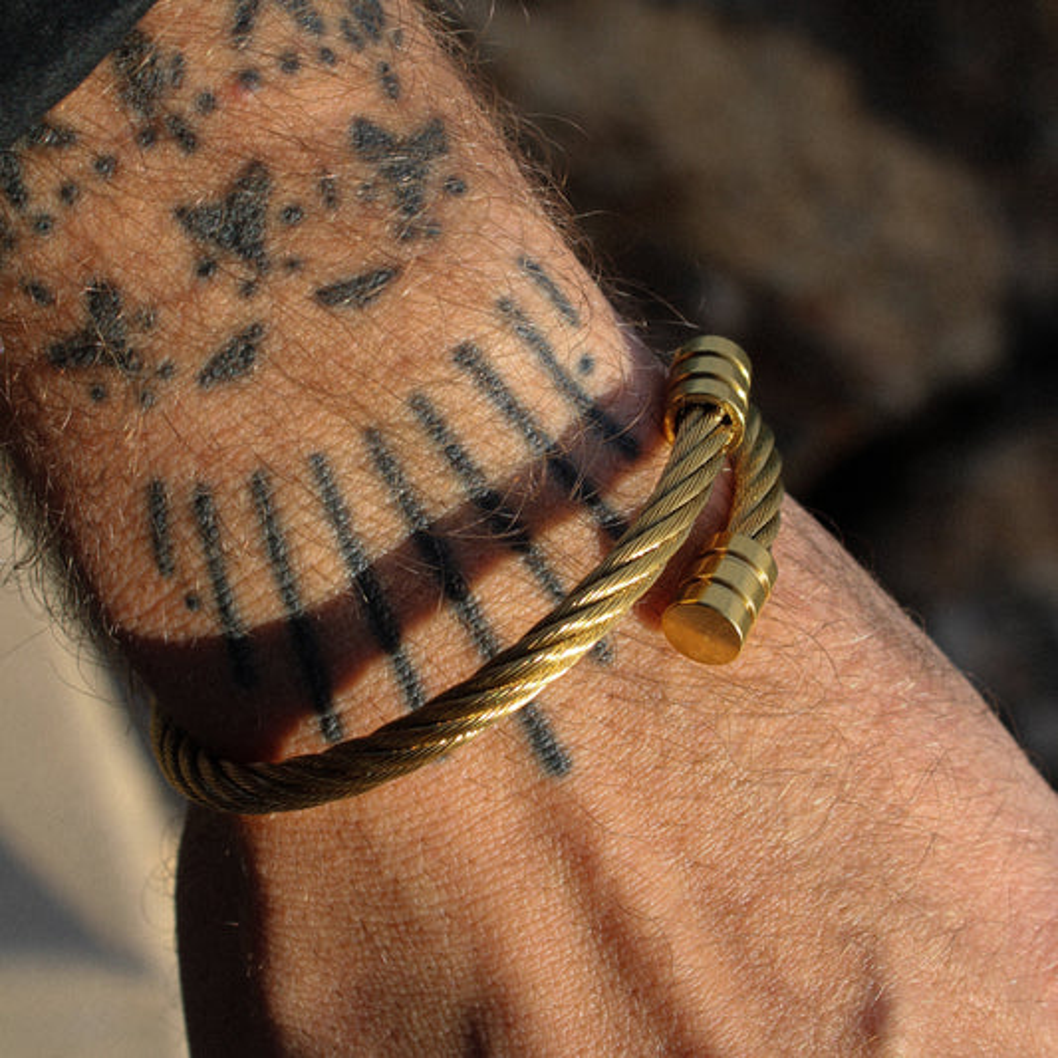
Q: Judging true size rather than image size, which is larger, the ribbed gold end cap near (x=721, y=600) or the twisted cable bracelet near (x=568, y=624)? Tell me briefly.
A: Going with the twisted cable bracelet.
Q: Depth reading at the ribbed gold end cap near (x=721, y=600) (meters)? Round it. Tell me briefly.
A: 0.16 m, roughly.
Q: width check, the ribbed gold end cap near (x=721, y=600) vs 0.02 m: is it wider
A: no
